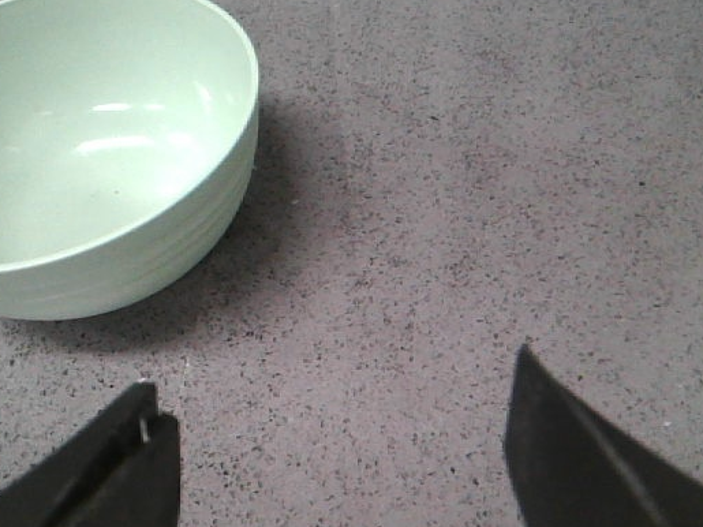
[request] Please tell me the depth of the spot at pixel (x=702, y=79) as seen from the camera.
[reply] 42.8cm
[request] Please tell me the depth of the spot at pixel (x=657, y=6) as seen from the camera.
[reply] 47.5cm
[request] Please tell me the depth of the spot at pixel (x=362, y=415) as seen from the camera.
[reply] 30.5cm
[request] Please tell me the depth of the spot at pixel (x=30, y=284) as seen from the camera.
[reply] 25.0cm
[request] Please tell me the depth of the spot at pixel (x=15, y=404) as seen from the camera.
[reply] 31.7cm
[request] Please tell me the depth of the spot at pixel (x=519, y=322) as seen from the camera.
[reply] 33.0cm
